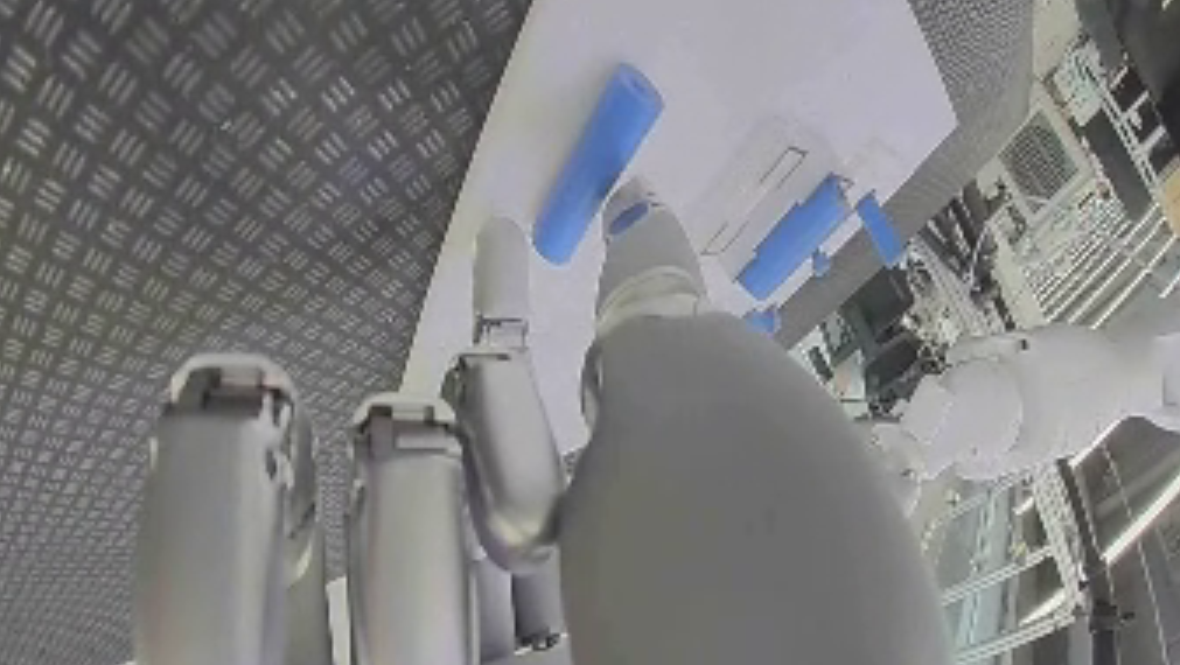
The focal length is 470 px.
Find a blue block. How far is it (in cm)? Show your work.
Location: (625, 106)
Endpoints: (541, 252), (646, 78)
Size in pixels = sqrt((646 - 541)^2 + (252 - 78)^2) = 203 px
Real size: about 4.8 cm
Distance = focal length * real size / size in pixels = 470 * 4.8 / 203 = 11.1 cm
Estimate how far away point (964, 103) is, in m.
0.275
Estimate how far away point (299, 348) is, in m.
0.131
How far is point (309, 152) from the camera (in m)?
0.086
